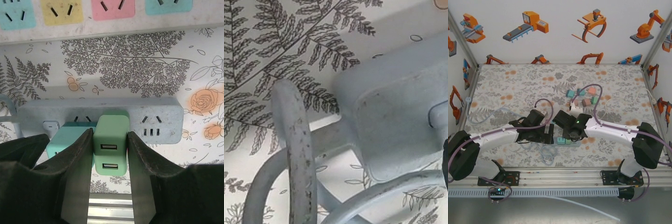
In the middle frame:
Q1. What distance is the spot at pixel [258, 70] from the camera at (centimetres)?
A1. The camera is 14.5 centimetres from the spot at pixel [258, 70].

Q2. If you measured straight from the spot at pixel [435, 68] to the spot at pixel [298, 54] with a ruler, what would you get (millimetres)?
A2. About 52 millimetres apart.

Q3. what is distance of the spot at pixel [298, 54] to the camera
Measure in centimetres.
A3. Somewhere near 14.8 centimetres.

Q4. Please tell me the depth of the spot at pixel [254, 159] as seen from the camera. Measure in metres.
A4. The camera is 0.162 metres from the spot at pixel [254, 159].

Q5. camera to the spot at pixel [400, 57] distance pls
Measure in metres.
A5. About 0.151 metres from the camera.

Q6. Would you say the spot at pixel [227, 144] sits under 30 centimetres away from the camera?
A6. Yes.

